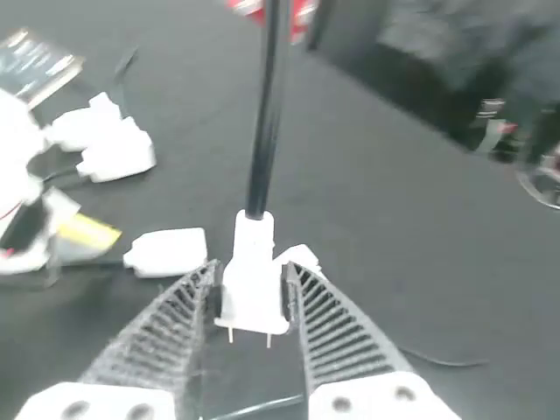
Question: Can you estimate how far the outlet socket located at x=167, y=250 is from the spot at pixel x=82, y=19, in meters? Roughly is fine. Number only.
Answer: 0.32

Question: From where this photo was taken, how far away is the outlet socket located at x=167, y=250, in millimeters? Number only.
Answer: 308

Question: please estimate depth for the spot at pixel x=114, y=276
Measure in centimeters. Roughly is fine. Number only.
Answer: 30

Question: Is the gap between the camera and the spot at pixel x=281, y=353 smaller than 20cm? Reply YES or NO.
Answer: NO

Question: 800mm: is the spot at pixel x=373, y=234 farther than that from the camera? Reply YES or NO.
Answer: NO

